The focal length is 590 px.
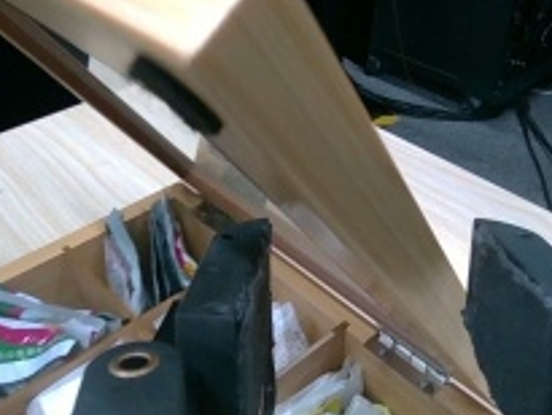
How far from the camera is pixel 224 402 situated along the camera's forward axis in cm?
6.8

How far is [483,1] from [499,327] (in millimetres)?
1698

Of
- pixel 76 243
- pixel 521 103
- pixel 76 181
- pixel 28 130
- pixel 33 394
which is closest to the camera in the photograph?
pixel 33 394

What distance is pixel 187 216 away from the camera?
0.346 m

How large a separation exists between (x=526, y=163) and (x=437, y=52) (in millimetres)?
429

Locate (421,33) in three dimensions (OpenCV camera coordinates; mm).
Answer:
(439, -521, 1743)

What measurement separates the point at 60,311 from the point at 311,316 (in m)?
0.117

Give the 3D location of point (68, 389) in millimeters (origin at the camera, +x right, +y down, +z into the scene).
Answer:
(-89, 79, 258)

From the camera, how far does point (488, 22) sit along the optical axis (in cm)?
160.5

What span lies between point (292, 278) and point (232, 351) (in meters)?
0.228

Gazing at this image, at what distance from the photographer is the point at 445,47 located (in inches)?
67.69

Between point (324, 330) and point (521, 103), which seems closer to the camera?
point (324, 330)

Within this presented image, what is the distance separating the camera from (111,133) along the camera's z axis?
1.827 feet

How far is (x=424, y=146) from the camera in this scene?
1.683m

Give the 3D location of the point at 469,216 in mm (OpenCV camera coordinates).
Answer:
(152, 7, 448)

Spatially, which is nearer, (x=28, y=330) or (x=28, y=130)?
(x=28, y=330)

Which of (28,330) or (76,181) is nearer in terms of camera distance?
(28,330)

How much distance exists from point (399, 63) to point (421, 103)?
0.144 m

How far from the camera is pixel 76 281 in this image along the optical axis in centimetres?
32.4

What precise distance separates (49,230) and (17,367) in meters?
0.188

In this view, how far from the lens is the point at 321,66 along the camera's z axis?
2.42 inches

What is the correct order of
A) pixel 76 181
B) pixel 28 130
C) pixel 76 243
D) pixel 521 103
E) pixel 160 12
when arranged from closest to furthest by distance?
pixel 160 12, pixel 76 243, pixel 76 181, pixel 28 130, pixel 521 103

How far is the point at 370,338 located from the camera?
10.42 inches
